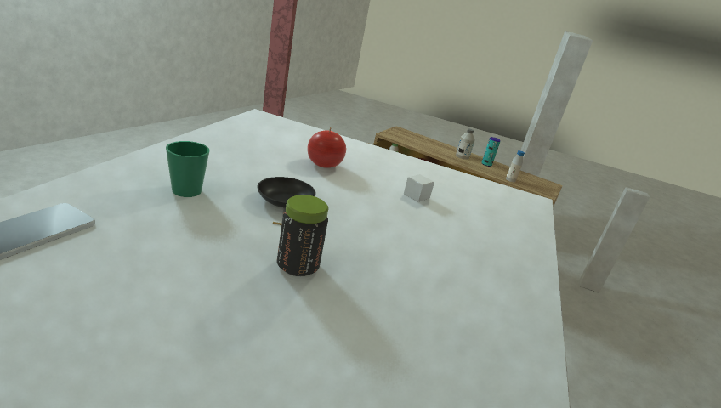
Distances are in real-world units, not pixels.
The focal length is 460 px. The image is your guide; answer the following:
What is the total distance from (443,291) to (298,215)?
9.48 inches

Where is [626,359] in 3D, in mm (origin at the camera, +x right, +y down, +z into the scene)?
(1182, 691, 2063)

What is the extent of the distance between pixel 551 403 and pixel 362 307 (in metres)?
0.243

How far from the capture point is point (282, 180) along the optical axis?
85.0 cm

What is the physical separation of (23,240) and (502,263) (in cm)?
68.7

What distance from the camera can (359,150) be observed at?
112.2 centimetres

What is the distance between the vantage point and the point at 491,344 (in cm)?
58.6

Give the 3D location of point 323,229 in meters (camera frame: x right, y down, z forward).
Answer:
(-0.049, 0.033, 0.610)

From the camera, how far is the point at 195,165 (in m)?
0.738

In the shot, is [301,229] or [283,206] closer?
[301,229]

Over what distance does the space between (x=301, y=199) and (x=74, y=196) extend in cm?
36.3

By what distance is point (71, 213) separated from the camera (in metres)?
0.647

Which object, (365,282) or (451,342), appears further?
(365,282)

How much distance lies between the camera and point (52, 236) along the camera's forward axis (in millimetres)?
596

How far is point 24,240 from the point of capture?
57.8 cm

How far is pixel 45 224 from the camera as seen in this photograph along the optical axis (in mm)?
613
